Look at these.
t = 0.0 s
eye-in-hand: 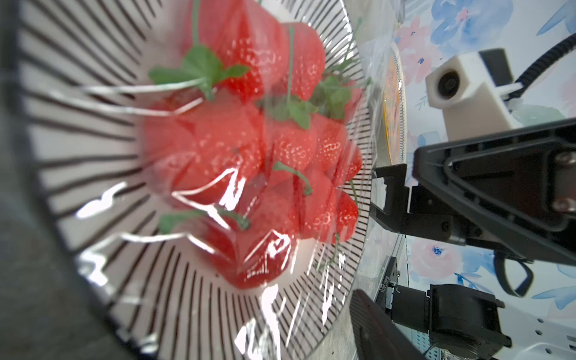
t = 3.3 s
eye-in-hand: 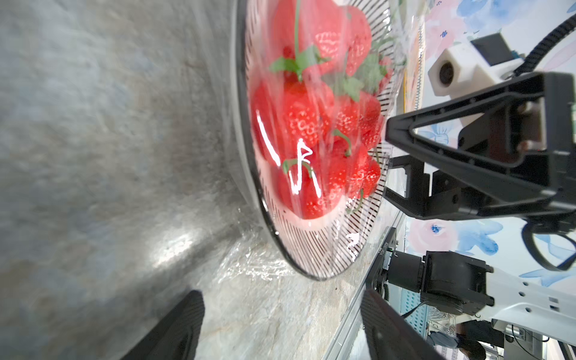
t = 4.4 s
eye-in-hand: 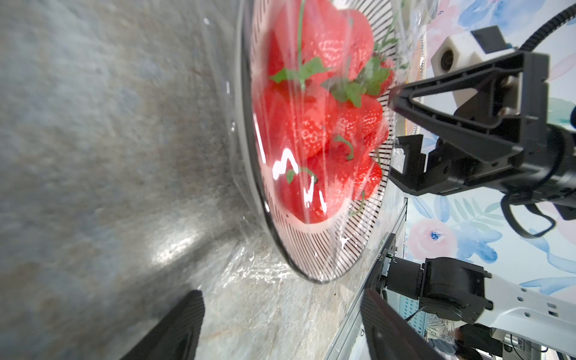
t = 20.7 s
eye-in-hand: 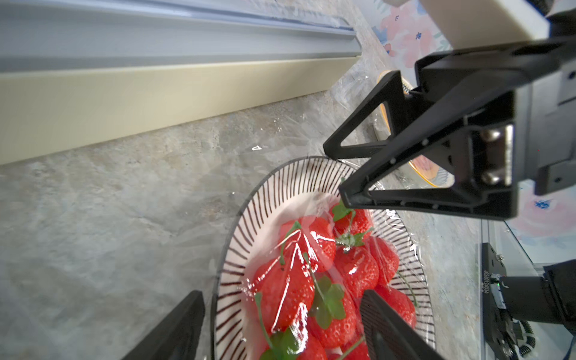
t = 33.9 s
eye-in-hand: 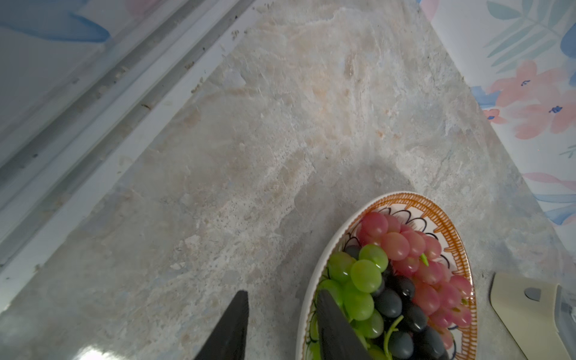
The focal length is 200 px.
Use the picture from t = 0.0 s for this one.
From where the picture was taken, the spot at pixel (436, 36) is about forty-nine centimetres away.
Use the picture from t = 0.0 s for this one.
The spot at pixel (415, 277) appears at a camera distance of sixty-five centimetres.
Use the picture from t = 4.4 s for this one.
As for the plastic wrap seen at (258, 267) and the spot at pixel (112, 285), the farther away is the plastic wrap seen at (258, 267).
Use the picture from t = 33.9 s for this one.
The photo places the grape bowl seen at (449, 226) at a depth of nineteen centimetres.
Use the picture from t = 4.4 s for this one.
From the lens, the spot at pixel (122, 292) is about seven centimetres away.
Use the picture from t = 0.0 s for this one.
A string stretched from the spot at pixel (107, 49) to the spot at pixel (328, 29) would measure thirteen centimetres.
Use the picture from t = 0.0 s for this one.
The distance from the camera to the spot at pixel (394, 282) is thirty-nine centimetres.
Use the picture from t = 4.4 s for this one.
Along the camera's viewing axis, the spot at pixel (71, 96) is six centimetres out.
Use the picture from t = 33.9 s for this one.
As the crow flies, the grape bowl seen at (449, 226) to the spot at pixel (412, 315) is nine centimetres.
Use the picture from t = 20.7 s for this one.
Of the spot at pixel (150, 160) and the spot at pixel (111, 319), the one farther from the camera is the spot at pixel (150, 160).
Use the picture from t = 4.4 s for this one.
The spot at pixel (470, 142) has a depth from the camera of fourteen centimetres.
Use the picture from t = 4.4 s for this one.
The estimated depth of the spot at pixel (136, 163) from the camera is seven centimetres.
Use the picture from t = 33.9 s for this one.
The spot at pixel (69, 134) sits eleven centimetres from the camera.
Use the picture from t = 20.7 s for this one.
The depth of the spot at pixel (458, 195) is ten centimetres.
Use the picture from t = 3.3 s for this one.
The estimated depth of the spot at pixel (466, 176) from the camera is twelve centimetres.
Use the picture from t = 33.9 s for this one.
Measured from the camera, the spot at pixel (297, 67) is seventeen centimetres away.
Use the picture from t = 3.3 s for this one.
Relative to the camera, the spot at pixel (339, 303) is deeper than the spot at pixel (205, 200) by fifteen centimetres.
